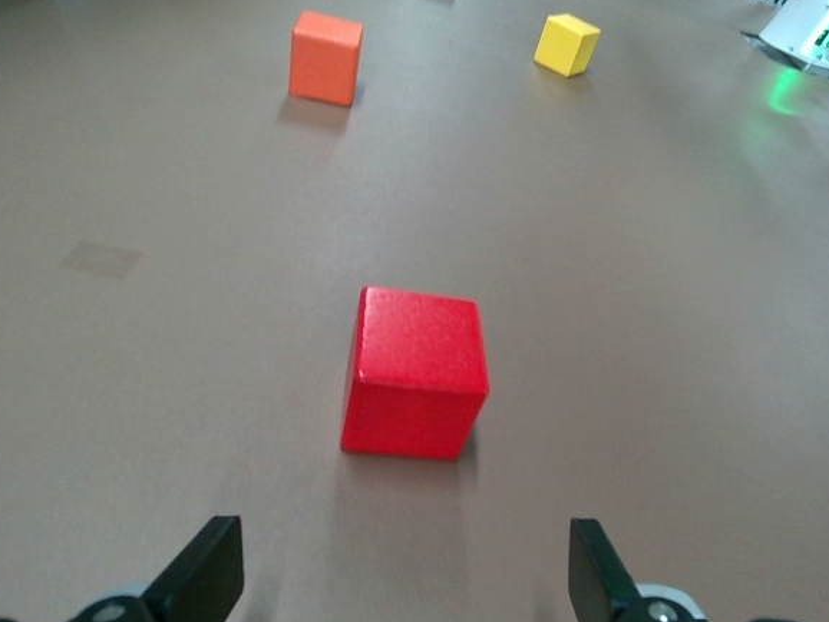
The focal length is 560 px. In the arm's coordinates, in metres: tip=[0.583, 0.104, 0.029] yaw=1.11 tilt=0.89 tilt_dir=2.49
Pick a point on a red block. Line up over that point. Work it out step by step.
Red block: pixel (416, 390)
Going straight down, the gripper lands at: (388, 579)
Gap right in the image ≈ 0.002 m
Gap up in the image ≈ 0.052 m
Image right, in the arm's axes = (cos(yaw), sin(yaw)) = (cos(1.11), sin(1.11)) = (0.445, 0.896)
Image up, in the arm's axes = (-sin(yaw), cos(yaw)) = (-0.896, 0.445)
Move = gap right · image right + gap up · image up = 0.002 · (0.445, 0.896) + 0.052 · (-0.896, 0.445) = (-0.046, 0.025) m
Target = tip + move = (0.583, 0.104) + (-0.046, 0.025) = (0.537, 0.129) m
Distance to move = √((-0.046)² + 0.025²) = 0.052 m
Lined up to begin with (within 0.02 m)? 0.052 ≥ 0.02, so no
